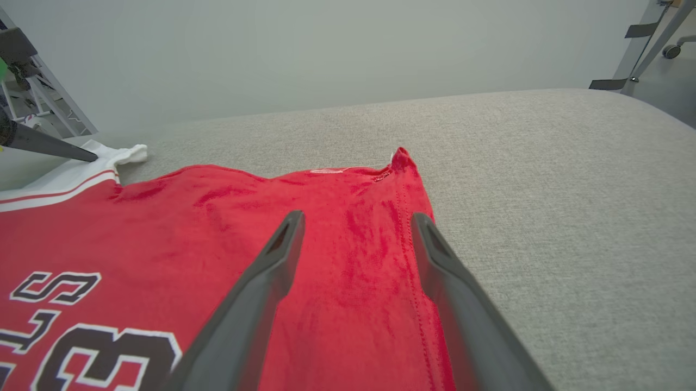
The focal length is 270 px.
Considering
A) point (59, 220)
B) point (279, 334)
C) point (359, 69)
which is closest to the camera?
point (279, 334)

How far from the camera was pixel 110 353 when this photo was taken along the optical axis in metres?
0.13

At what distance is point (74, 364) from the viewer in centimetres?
12.5

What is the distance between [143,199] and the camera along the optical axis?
20.5cm

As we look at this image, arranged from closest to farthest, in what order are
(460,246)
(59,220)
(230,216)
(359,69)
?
(460,246), (230,216), (59,220), (359,69)

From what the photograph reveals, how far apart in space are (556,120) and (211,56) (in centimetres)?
53.3

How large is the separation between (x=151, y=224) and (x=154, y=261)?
0.04 metres

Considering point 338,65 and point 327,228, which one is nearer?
point 327,228

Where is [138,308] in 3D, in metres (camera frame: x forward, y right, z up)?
(0.143, -0.113, -0.063)

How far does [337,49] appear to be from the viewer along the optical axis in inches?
17.60

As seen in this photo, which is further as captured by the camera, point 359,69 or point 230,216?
point 359,69

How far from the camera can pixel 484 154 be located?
0.22 m

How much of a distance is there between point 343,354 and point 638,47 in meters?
0.62

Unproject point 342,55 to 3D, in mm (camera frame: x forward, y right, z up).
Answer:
(452, -5, 235)

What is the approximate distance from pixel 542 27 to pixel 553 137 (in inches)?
11.29

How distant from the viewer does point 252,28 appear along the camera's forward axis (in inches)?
17.34

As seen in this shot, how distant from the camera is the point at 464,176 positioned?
199 millimetres

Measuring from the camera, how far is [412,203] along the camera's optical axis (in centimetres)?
17.0

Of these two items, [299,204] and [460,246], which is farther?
[299,204]

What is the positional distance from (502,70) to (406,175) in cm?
38.9

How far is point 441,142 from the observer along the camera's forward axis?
0.776 feet

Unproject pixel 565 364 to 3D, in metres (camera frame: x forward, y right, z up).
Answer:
(0.111, 0.095, -0.075)

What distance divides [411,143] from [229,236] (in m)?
0.17
